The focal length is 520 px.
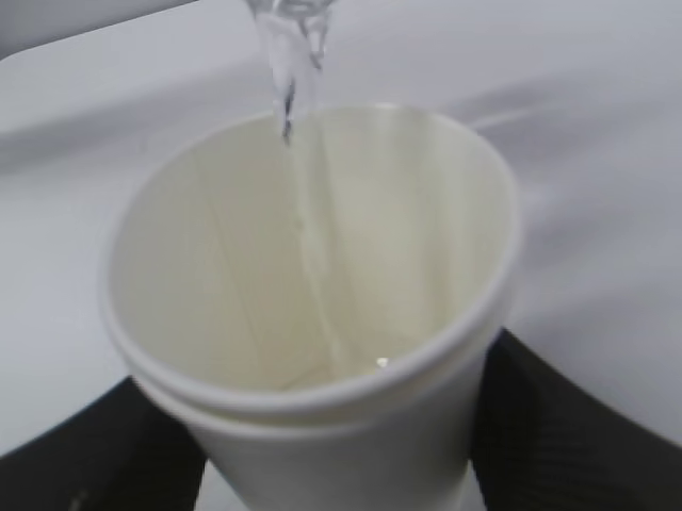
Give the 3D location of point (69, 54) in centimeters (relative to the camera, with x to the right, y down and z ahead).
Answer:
(-30.0, -19.9, 57.9)

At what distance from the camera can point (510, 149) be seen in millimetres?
293

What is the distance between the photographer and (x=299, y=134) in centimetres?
11.6

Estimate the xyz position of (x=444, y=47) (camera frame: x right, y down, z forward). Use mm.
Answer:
(79, -148, 411)

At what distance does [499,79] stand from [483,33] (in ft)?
0.27

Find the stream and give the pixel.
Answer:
[286,75]

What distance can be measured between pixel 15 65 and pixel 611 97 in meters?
0.60

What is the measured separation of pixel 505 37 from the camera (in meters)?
0.40

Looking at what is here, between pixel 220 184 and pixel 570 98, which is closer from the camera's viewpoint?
pixel 220 184

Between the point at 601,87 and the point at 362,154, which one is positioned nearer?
the point at 362,154

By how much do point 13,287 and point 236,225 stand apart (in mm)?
230

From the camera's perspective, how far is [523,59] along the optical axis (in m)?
0.37

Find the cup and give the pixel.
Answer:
[321,320]

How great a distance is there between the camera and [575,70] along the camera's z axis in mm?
344

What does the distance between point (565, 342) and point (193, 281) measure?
14.6cm

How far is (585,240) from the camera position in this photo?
0.23 metres

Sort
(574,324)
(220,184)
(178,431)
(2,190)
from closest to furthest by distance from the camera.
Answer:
(178,431) < (220,184) < (574,324) < (2,190)

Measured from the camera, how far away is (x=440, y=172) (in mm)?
106

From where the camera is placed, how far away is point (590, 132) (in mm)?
289
